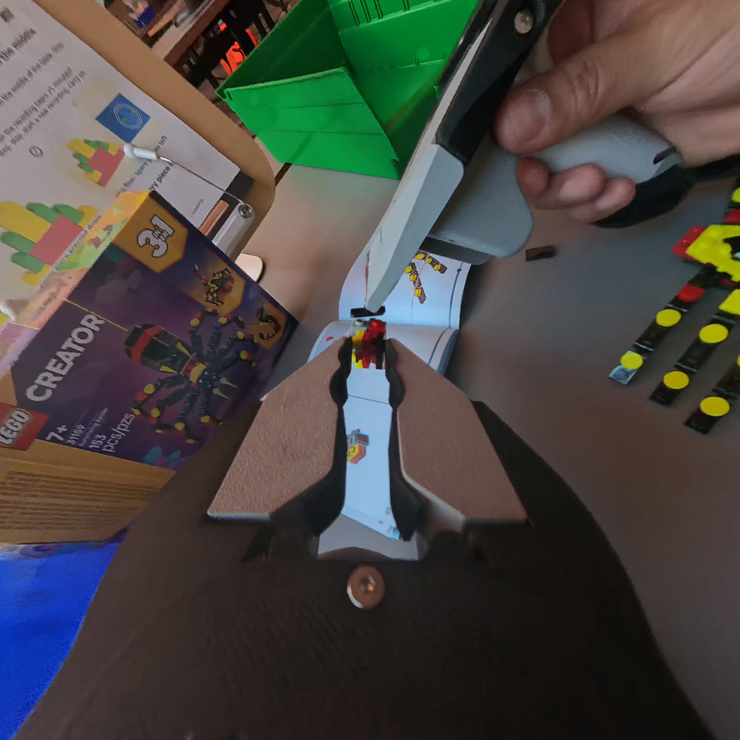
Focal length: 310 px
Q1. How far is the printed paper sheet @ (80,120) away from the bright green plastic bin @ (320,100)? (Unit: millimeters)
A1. 186 mm

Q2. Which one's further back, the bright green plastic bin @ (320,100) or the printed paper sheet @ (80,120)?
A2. the bright green plastic bin

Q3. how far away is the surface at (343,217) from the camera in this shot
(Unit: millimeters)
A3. 330 mm

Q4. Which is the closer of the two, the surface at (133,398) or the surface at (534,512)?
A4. the surface at (534,512)

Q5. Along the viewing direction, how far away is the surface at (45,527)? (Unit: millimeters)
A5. 171 mm

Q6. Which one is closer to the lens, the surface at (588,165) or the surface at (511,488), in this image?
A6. the surface at (511,488)

